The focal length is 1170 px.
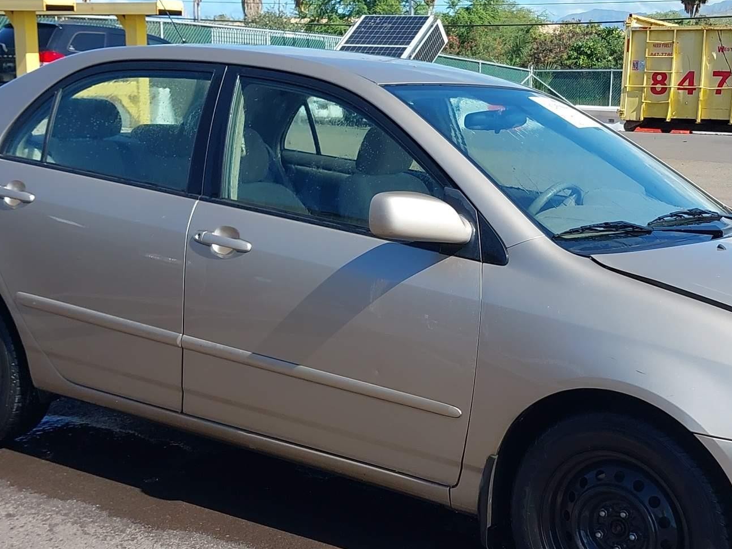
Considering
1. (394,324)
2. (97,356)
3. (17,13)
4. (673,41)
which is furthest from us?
(673,41)

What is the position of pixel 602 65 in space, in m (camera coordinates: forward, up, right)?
(57.01, 10.28, 11.65)

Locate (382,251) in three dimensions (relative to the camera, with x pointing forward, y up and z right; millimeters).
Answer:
(3816, 76, 55)

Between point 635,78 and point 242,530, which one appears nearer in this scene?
point 242,530

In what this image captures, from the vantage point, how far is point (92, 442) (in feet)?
17.6

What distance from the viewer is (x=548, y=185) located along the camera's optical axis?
13.1ft

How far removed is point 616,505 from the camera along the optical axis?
3.37 meters

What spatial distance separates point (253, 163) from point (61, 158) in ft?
3.13

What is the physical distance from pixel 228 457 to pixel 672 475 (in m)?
2.44

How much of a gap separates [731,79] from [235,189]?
2722cm

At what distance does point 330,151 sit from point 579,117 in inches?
44.5

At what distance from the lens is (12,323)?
496cm

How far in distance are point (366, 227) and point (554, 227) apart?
63cm

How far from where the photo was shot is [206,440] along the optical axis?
538cm

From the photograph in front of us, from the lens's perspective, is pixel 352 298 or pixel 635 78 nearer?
pixel 352 298

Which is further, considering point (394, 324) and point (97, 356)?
point (97, 356)

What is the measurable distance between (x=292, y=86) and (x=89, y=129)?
38.8 inches

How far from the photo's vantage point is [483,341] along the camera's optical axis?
355 cm

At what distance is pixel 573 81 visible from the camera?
130ft

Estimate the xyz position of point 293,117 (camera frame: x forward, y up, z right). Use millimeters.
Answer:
(4336, 574, -261)

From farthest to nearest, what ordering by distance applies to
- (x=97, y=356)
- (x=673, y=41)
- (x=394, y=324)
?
(x=673, y=41), (x=97, y=356), (x=394, y=324)

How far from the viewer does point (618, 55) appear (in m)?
57.1

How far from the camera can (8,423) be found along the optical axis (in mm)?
5045
